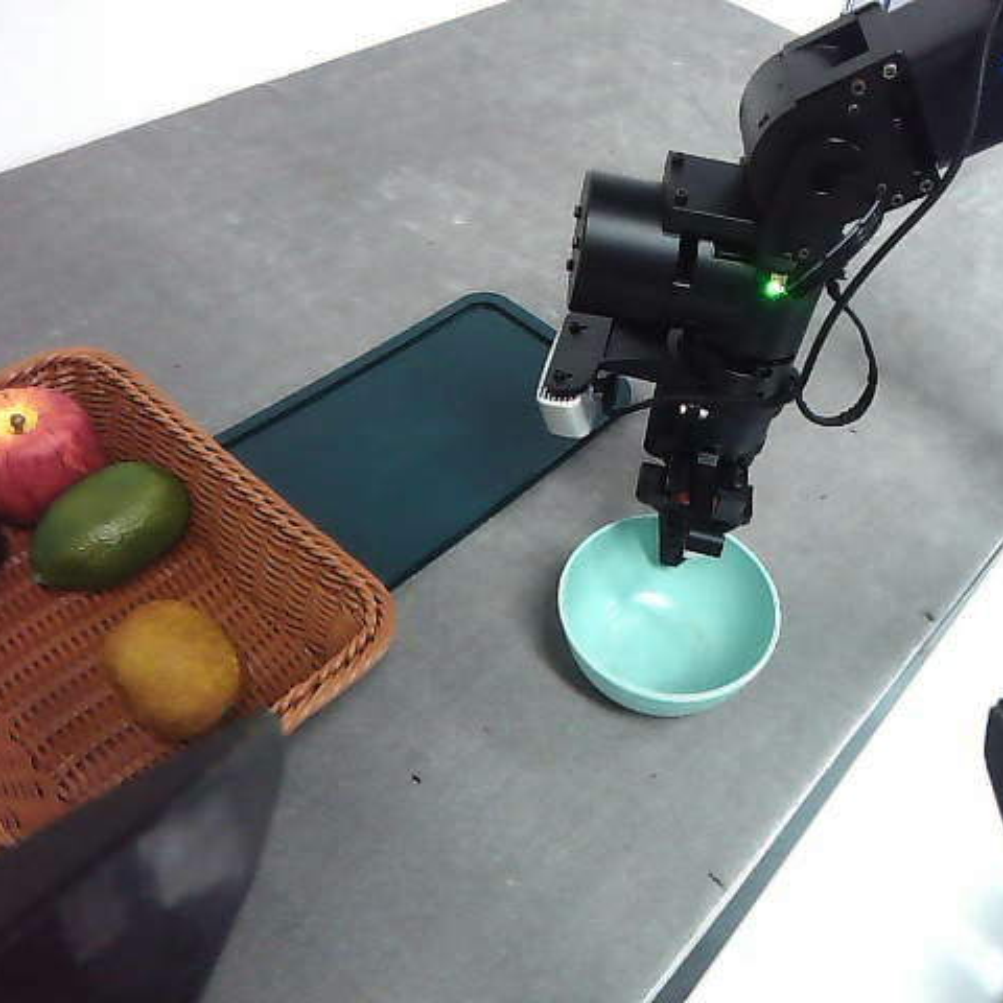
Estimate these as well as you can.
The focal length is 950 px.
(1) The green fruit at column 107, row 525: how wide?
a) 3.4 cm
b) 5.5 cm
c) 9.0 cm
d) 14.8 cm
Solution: b)
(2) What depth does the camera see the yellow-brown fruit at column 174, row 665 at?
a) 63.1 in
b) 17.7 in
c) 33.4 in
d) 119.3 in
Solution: b)
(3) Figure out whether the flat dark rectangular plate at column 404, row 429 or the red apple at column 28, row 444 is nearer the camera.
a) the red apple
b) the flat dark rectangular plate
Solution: a)
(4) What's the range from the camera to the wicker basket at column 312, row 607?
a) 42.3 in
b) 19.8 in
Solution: b)
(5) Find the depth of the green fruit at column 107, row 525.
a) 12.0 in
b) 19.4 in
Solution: b)
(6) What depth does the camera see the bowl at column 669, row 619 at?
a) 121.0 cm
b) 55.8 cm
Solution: b)
